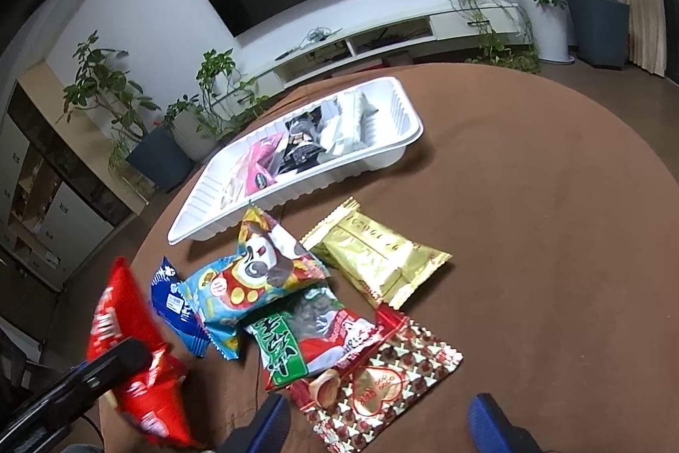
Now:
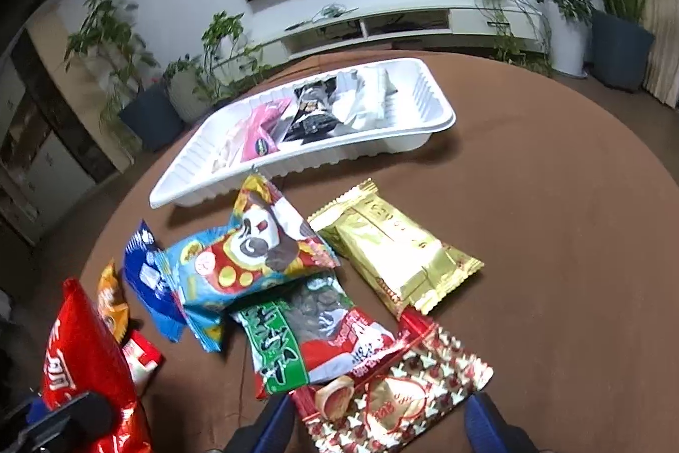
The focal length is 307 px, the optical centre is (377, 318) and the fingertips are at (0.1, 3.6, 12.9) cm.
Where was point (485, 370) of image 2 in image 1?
[454, 354]
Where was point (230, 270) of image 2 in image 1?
[239, 290]
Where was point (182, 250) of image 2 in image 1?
[199, 278]
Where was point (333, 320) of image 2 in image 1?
[327, 321]
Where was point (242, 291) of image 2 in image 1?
[250, 306]
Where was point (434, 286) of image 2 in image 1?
[409, 281]
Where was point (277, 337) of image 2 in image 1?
[280, 339]
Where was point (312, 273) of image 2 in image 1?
[307, 285]
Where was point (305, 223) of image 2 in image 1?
[298, 244]
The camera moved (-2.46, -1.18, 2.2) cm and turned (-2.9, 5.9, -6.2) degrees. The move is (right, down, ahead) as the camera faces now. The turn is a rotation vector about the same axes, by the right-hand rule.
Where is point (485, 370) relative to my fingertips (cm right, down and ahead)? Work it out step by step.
Same point in image 1: (454, 354)
Lens distortion: small
With the camera's turn undone = (454, 354) rotated by (2.9, -5.9, 6.2) degrees = (418, 344)
Parallax in x = 418 - 485 = -67 px
Pixels from centre = 418 - 377 = 41 px
Depth = (focal length * move right - pixels from centre * move ahead) / parallax = (307 * (-2.46) - 41 * 2.2) / (-67) = (-755.22 - 90.2) / (-67) = -845.42 / (-67) = 12.6 cm
Right of the camera ~ 4.7 cm
Down from the camera ~ 2.3 cm
Offset = (right, down, depth) - fingertips = (4.7, 2.3, 12.6) - (0.1, 3.6, 12.9) = (4.6, -1.3, -0.3) cm
Would the fingertips close on that exact spot? maybe
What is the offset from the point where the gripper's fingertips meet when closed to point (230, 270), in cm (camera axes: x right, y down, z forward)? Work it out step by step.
Same point in image 1: (239, 290)
Lens distortion: large, but it has little effect on this depth
With the camera's turn undone = (239, 290) rotated by (2.9, -5.9, 6.2) degrees = (203, 255)
Parallax in x = 203 - 230 = -27 px
Pixels from centre = 203 - 377 = -174 px
Depth = (focal length * move right - pixels from centre * move ahead) / parallax = (307 * (-2.46) - (-174) * 2.2) / (-27) = (-755.22 - (-382.8)) / (-27) = -372.42 / (-27) = 13.8 cm
Right of the camera ~ -7.2 cm
Down from the camera ~ -2.4 cm
Offset = (right, down, depth) - fingertips = (-7.2, -2.4, 13.8) - (0.1, 3.6, 12.9) = (-7.3, -6.0, 0.9) cm
Would the fingertips close on that exact spot? no
